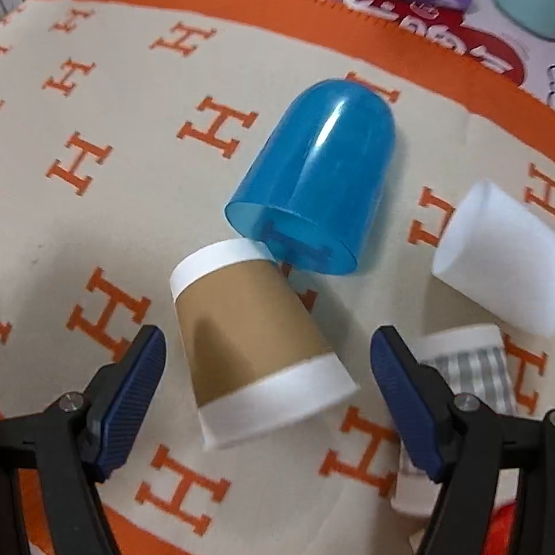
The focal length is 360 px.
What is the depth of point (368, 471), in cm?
16.0
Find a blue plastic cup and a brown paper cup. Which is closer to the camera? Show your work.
Blue plastic cup: at (310, 191), depth ≈ 15.7 cm
Brown paper cup: at (265, 370), depth ≈ 12.3 cm
Compare the depths: 12.3 < 15.7
Answer: brown paper cup
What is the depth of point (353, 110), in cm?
17.7
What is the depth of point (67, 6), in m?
0.330
